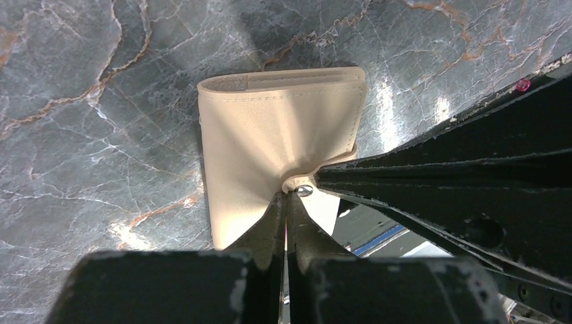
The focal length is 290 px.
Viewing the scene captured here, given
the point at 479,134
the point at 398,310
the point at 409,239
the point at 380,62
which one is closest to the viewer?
the point at 398,310

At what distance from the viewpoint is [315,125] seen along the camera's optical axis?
134 millimetres

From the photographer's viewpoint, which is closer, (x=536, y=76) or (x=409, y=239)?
(x=536, y=76)

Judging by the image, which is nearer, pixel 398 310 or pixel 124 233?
pixel 398 310

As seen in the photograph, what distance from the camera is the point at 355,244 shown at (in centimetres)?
24.3

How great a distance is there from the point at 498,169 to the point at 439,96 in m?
0.113

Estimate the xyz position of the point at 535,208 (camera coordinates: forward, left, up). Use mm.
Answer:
(65, -55, -10)

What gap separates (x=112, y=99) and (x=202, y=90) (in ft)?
0.106

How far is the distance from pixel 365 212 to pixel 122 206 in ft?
0.529

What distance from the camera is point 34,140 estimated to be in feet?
0.345

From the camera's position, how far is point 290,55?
0.407ft

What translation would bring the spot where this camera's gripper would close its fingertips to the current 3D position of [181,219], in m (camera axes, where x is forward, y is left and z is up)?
(0.005, 0.056, -0.012)

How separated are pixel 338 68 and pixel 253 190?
70 mm

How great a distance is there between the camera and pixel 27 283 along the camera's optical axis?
0.463ft

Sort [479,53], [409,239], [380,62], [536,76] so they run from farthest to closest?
[409,239]
[536,76]
[479,53]
[380,62]

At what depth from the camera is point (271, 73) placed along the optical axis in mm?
123

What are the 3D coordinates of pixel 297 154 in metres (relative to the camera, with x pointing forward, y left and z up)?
(0.139, -0.003, 0.004)

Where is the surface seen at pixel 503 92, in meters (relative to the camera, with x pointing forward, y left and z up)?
(0.202, -0.149, 0.050)

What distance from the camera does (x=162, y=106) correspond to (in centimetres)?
11.6

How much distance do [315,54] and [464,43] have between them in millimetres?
92

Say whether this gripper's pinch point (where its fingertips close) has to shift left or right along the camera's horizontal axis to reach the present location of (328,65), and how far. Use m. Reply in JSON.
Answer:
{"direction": "right", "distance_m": 0.020}

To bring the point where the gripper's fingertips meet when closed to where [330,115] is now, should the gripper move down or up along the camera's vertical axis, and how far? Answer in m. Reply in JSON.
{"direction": "up", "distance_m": 0.040}

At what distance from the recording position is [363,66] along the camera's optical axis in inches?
5.60

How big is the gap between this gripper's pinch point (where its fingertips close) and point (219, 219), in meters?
0.037

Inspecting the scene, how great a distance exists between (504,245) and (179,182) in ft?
0.418

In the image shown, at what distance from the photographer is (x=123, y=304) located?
3.0 cm

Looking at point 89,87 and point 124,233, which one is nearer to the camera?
point 89,87
